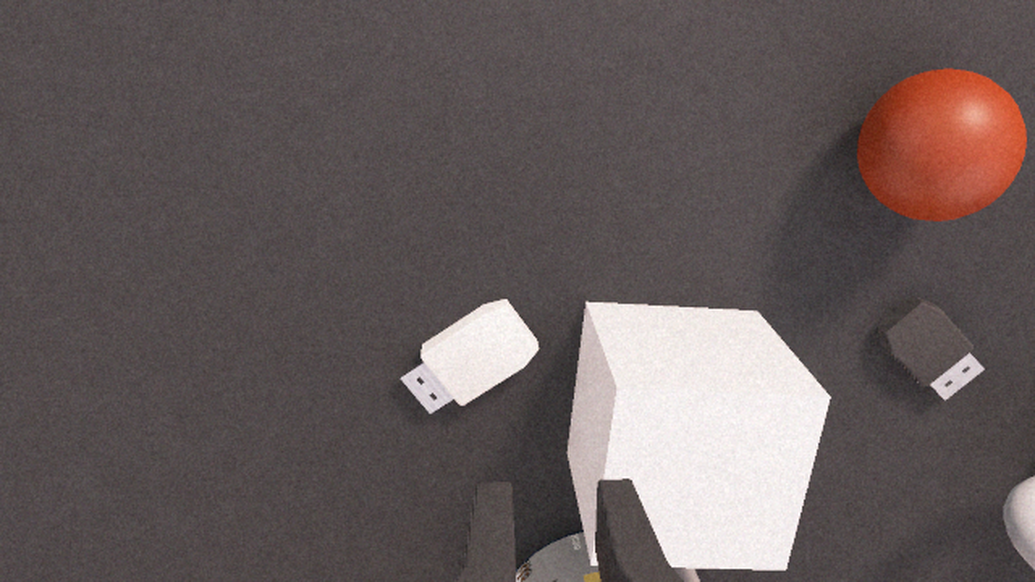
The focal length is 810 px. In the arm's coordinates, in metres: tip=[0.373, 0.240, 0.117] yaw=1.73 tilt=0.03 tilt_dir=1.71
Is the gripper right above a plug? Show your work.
Plug: pixel (471, 356)
Going straight down, the gripper lands at: (521, 316)
Gap right in the picture ≈ -0.014 m
Gap up in the picture ≈ -0.008 m
Picture right, in the arm's axes = (cos(yaw), sin(yaw)) = (cos(1.73), sin(1.73)) = (-0.159, 0.987)
Picture up, in the arm's axes = (-sin(yaw), cos(yaw)) = (-0.987, -0.159)
Move = gap right × picture right + gap up × picture up = -0.014 × (-0.159, 0.987) + (-0.008) × (-0.987, -0.159) = (0.010, -0.013) m
Target = tip + move = (0.373, 0.240) + (0.010, -0.013) = (0.383, 0.227) m
Length of the move = √(0.010² + (-0.013)²) = 0.016 m
Lined up (within 0.02 m)? 0.016 < 0.02, so yes
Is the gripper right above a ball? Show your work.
Ball: pixel (942, 144)
Going straight down, the gripper lands at: (521, 316)
Gap right in the picture ≈ 0.092 m
Gap up in the picture ≈ 0.054 m
Picture right, in the arm's axes = (cos(yaw), sin(yaw)) = (cos(1.73), sin(1.73)) = (-0.159, 0.987)
Picture up, in the arm's axes = (-sin(yaw), cos(yaw)) = (-0.987, -0.159)
Move = gap right × picture right + gap up × picture up = 0.092 × (-0.159, 0.987) + 0.054 × (-0.987, -0.159) = (-0.068, 0.082) m
Target = tip + move = (0.373, 0.240) + (-0.068, 0.082) = (0.305, 0.322) m
Length of the move = √((-0.068)² + 0.082²) = 0.107 m
Lined up (within 0.02 m)? 0.107 ≥ 0.02, so no
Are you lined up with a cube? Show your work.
Cube: pixel (696, 430)
Going straight down, the gripper lands at: (521, 316)
Gap right in the picture ≈ 0.037 m
Gap up in the picture ≈ -0.008 m
Picture right, in the arm's axes = (cos(yaw), sin(yaw)) = (cos(1.73), sin(1.73)) = (-0.159, 0.987)
Picture up, in the arm's axes = (-sin(yaw), cos(yaw)) = (-0.987, -0.159)
Move = gap right × picture right + gap up × picture up = 0.037 × (-0.159, 0.987) + (-0.008) × (-0.987, -0.159) = (0.002, 0.038) m
Target = tip + move = (0.373, 0.240) + (0.002, 0.038) = (0.375, 0.278) m
Length of the move = √(0.002² + 0.038²) = 0.038 m
Lined up (within 0.02 m)? 0.038 ≥ 0.02, so no
